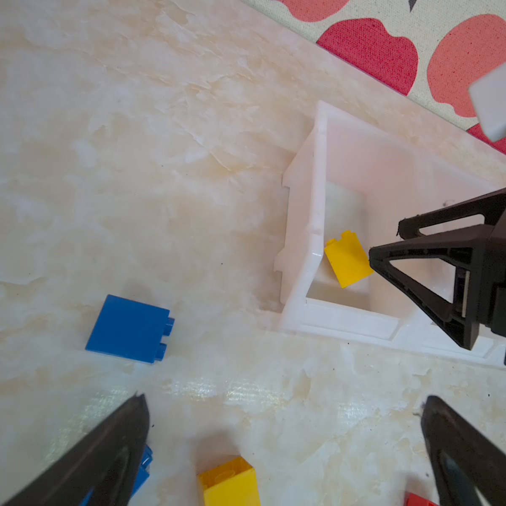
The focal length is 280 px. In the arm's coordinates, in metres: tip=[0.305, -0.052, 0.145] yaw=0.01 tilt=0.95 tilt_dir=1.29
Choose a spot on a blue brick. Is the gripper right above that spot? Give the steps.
Blue brick: at (131, 327)
Where the gripper would land: (212, 398)
Offset right in the image ≈ -0.060 m
Offset up in the image ≈ 0.039 m
Image right, in the arm's axes = (cos(yaw), sin(yaw)) = (cos(0.01), sin(0.01)) = (1.000, 0.010)
Image up, in the arm's axes = (-sin(yaw), cos(yaw)) = (-0.010, 1.000)
Move = offset right × image right + offset up × image up = -0.060 × (1.000, 0.010) + 0.039 × (-0.010, 1.000) = (-0.060, 0.038) m
Goal = tip + move = (0.305, -0.052) + (-0.060, 0.038) = (0.245, -0.014) m
Distance to move = √((-0.060)² + 0.038²) = 0.071 m
Lined up (within 0.02 m)? 0.071 ≥ 0.02, so no
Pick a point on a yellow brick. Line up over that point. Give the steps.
Yellow brick: at (345, 251)
Where the gripper would land: (212, 398)
Offset right in the image ≈ 0.104 m
Offset up in the image ≈ 0.112 m
Image right, in the arm's axes = (cos(yaw), sin(yaw)) = (cos(0.01), sin(0.01)) = (1.000, 0.010)
Image up, in the arm's axes = (-sin(yaw), cos(yaw)) = (-0.010, 1.000)
Move = offset right × image right + offset up × image up = 0.104 × (1.000, 0.010) + 0.112 × (-0.010, 1.000) = (0.103, 0.113) m
Goal = tip + move = (0.305, -0.052) + (0.103, 0.113) = (0.408, 0.061) m
Distance to move = √(0.103² + 0.113²) = 0.153 m
Lined up already (within 0.02 m)? 0.153 ≥ 0.02, so no
